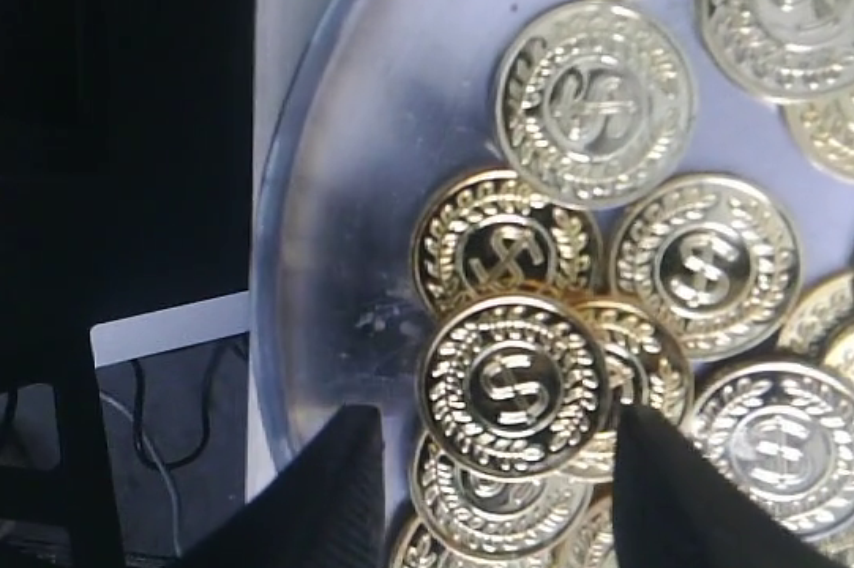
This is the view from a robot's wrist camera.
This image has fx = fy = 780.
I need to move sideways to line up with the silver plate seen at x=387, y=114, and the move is 1.9 centimeters to the left.
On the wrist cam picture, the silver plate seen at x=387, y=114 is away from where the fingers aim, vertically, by 4.9 centimeters up.
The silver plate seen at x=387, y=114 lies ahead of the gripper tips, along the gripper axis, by 2.7 centimeters.
